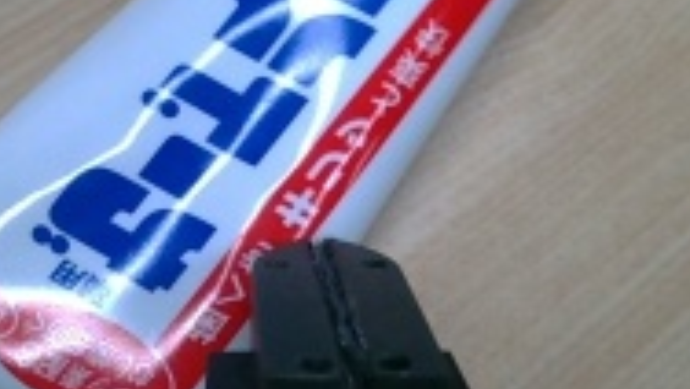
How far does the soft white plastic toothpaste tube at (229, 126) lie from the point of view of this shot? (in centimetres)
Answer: I'd say 12 centimetres.
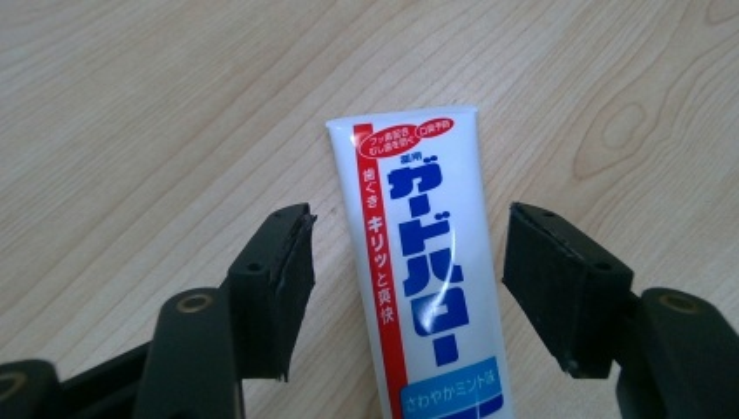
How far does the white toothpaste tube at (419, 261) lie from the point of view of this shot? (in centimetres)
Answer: I'd say 13 centimetres.
